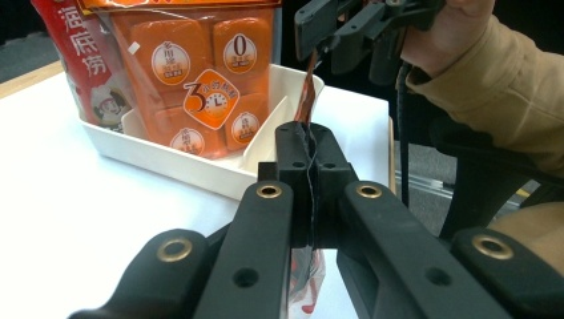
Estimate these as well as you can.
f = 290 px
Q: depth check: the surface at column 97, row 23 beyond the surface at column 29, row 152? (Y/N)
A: N
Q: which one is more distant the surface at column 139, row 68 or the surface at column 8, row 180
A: The surface at column 8, row 180
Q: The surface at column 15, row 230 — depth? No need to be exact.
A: 240 millimetres
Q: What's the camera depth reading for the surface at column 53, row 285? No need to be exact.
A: 211 millimetres
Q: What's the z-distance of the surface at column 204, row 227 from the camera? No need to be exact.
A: 264 millimetres
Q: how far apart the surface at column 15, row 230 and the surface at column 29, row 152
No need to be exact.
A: 110 millimetres
